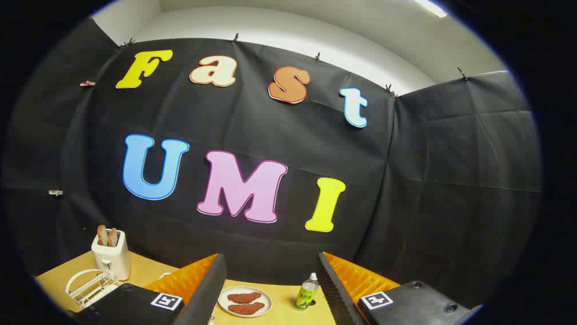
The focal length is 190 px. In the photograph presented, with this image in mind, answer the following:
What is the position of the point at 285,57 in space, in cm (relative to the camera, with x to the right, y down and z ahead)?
(-0.6, -65.7, 86.9)

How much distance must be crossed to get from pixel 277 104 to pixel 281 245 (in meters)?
0.74

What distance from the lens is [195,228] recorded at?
2.206 ft

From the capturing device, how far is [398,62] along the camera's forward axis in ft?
3.85

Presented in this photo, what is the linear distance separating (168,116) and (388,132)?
119.8 cm

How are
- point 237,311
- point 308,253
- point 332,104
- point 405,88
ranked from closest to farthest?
point 237,311
point 308,253
point 332,104
point 405,88

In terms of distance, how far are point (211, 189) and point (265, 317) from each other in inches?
23.89

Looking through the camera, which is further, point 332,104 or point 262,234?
point 332,104

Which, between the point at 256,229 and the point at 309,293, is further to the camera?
the point at 256,229

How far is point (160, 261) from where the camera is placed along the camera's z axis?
59.4 cm

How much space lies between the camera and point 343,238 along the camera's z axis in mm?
880

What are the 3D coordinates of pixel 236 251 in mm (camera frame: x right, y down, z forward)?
(-227, 446, 709)

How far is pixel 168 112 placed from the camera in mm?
682

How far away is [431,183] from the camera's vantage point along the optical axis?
75.9 centimetres

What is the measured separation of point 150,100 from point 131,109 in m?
0.11

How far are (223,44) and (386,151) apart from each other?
3.813 feet

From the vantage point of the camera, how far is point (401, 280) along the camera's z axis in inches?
25.17

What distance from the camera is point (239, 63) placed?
0.79 metres

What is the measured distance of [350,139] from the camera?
0.94 meters

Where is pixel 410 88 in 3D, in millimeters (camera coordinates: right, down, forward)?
(1016, -731, 1178)

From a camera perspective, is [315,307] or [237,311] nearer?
[237,311]

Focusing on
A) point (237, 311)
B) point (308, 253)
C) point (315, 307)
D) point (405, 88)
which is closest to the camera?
point (237, 311)

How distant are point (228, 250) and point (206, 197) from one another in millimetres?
287
